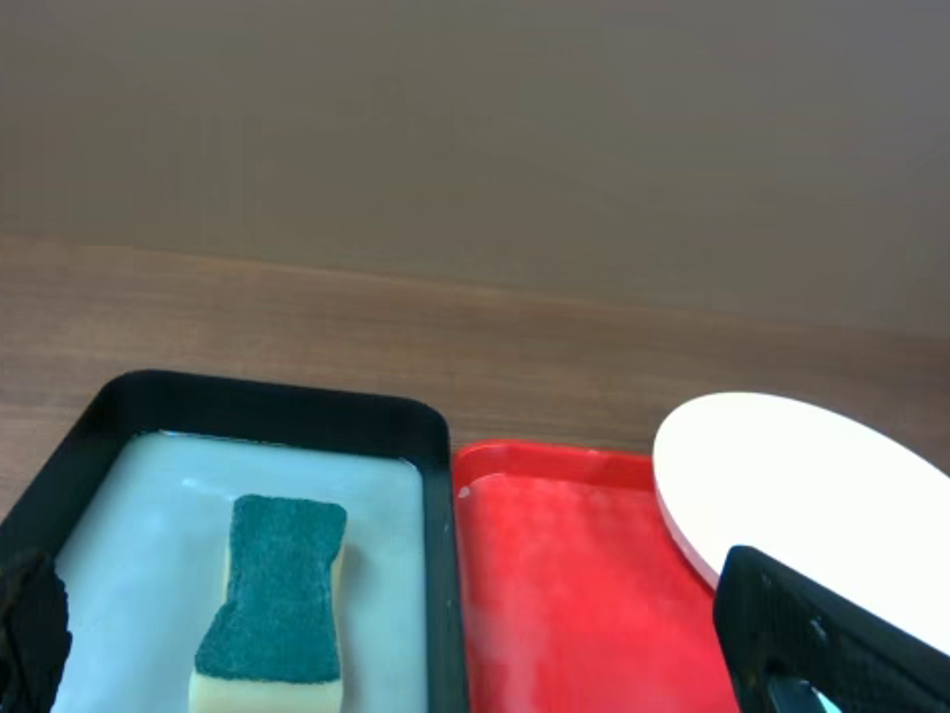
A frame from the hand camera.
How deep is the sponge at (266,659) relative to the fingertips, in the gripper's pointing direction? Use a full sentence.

Moving straight along its axis, the tool tip reaches the level of the sponge at (266,659) after 0.091 meters.

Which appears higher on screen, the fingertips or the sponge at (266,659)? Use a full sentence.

In the 2D image, the fingertips appear higher than the sponge at (266,659).

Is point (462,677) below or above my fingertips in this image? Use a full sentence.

Point (462,677) appears below the fingertips in the image.

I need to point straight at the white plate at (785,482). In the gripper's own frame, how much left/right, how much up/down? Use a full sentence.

The in-plane displacement from the gripper axis to the white plate at (785,482) amounts to 0.236 meters right and 0.168 meters down.

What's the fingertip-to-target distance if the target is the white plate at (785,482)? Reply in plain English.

Straight-line range from the fingertips to the white plate at (785,482): 0.379 meters.

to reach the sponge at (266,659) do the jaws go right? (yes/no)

No

